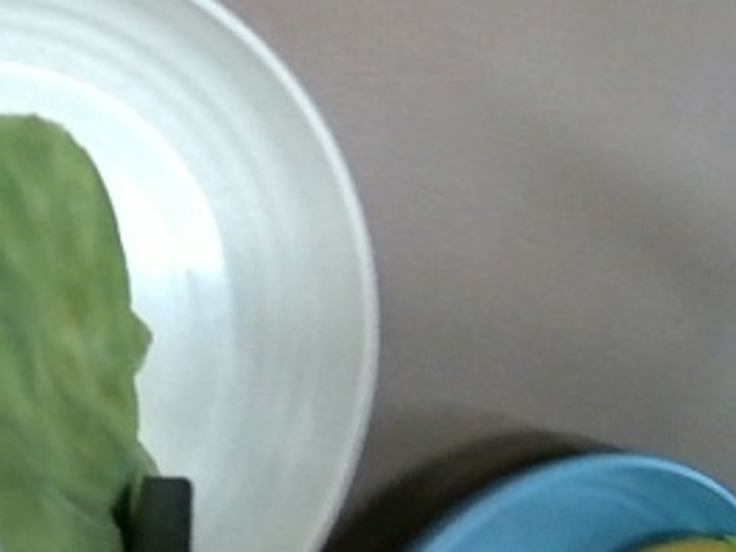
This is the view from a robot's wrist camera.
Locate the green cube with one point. This image doesn't seem to have a green cube in it.
Q: distance between the lettuce at pixel <26, 351> and the point at <4, 474>? 17 mm
